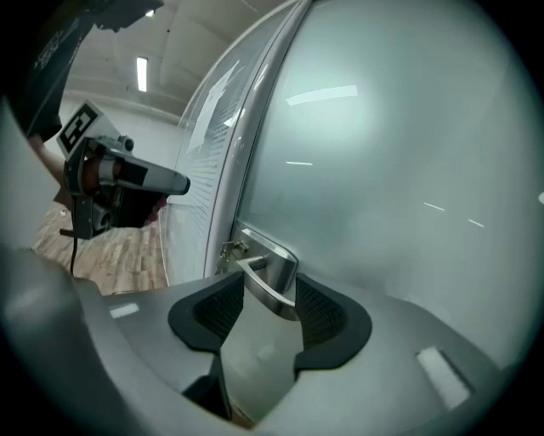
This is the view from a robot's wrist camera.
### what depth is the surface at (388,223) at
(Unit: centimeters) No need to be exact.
9cm, roughly.

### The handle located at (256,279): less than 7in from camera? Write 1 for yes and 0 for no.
1

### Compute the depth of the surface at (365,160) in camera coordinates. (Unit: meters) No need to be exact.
I'd say 0.10m.

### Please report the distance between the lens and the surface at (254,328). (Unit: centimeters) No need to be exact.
Close to 18cm.

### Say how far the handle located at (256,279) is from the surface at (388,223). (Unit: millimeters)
Roughly 136mm in a straight line.

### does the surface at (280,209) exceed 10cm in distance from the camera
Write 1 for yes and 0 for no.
1

